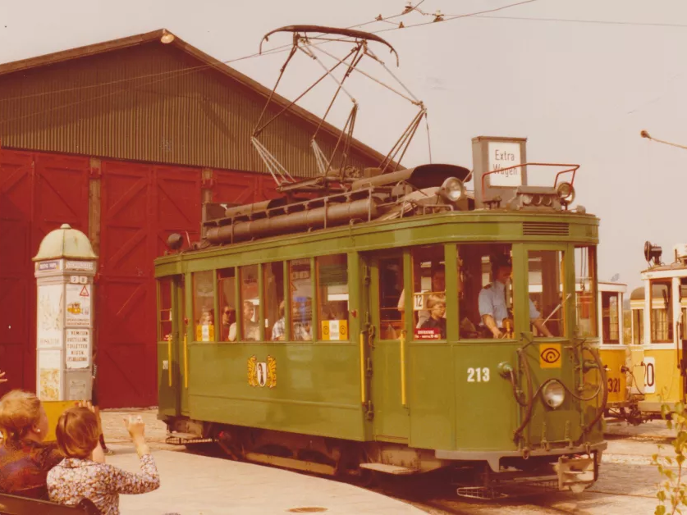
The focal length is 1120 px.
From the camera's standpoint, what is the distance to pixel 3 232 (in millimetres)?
24288

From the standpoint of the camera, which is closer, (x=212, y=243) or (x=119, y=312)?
(x=212, y=243)

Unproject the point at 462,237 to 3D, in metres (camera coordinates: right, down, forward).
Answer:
(1.17, -0.20, 11.04)

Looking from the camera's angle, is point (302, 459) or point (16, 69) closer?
point (302, 459)

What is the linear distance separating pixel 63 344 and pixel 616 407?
30.8ft

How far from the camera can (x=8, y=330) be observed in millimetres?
24070

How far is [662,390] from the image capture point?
18.6 meters

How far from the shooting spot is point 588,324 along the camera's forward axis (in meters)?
11.5

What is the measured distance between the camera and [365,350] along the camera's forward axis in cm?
1201

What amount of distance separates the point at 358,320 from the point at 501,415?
2050mm

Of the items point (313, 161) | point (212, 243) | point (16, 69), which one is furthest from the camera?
point (313, 161)

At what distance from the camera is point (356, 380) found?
1209 cm

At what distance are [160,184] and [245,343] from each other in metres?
13.5

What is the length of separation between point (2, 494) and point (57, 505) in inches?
12.5

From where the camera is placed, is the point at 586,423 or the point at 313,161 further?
the point at 313,161

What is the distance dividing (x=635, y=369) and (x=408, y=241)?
949 centimetres

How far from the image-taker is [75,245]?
16.1 meters

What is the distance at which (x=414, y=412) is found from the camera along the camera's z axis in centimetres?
1135

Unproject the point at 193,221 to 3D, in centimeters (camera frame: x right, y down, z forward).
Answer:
(-372, -88, 2774)

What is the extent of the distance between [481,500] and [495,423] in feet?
4.77

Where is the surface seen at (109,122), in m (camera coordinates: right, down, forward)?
(-5.48, -3.16, 26.26)

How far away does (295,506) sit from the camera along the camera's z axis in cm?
1040

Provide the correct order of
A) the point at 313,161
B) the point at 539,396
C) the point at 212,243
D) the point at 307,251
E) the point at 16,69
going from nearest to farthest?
the point at 539,396 < the point at 307,251 < the point at 212,243 < the point at 16,69 < the point at 313,161
